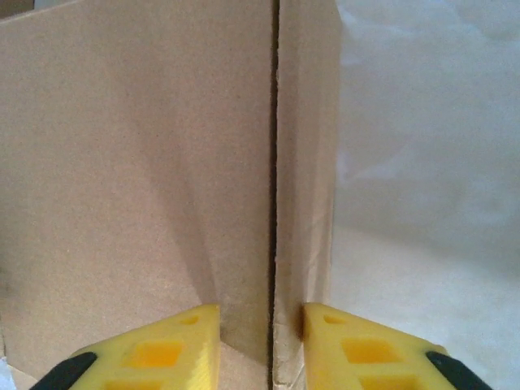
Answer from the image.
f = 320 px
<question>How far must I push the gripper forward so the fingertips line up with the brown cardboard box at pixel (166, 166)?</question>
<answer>2.7 cm</answer>
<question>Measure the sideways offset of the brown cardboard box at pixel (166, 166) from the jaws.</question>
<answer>Left by 3.0 cm</answer>
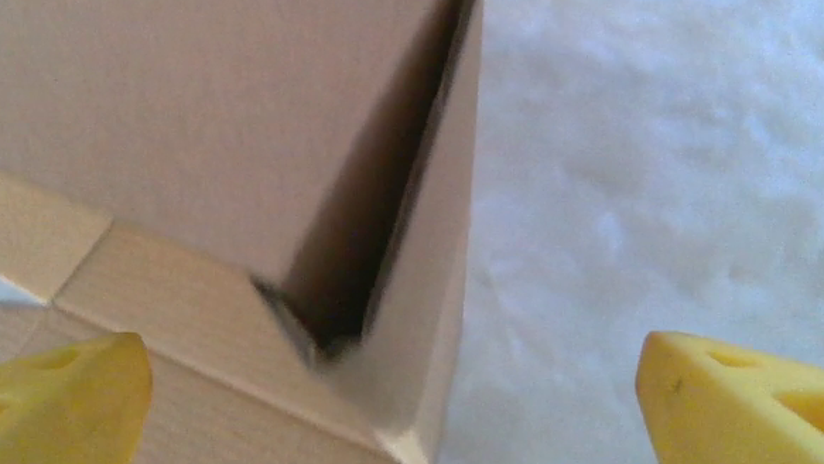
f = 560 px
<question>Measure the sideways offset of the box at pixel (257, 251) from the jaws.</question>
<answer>Left by 1.3 cm</answer>
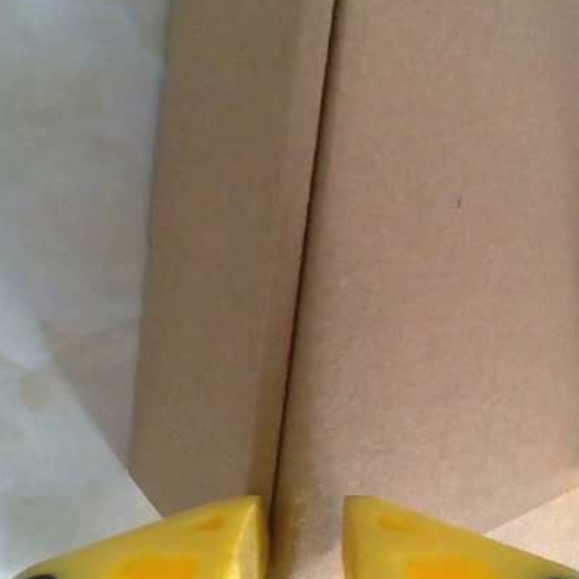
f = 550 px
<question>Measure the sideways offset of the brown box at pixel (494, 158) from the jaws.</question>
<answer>Right by 3.8 cm</answer>
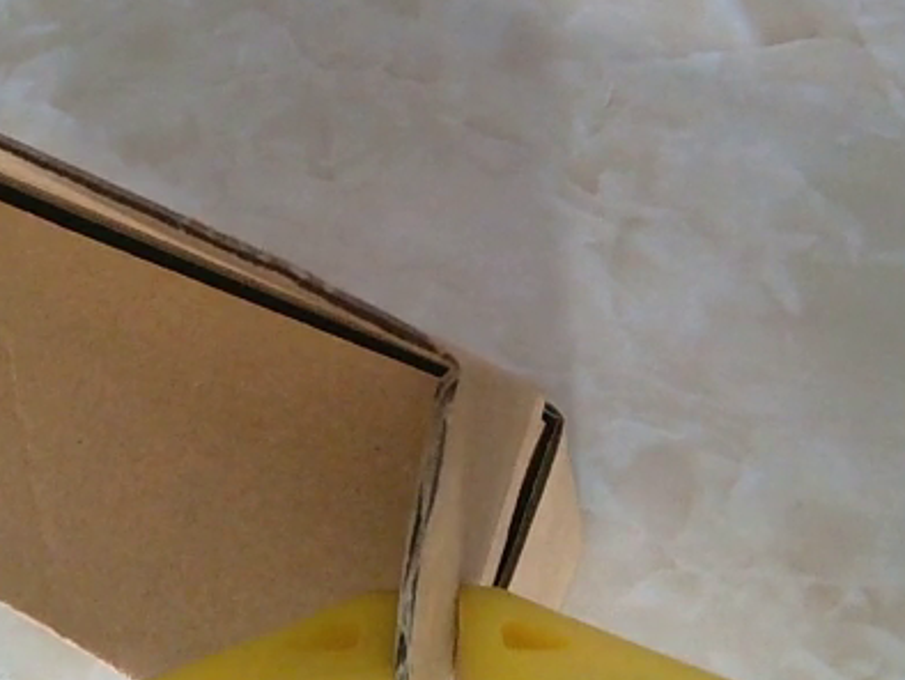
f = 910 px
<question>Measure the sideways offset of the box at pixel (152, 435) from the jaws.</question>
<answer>Left by 3.6 cm</answer>
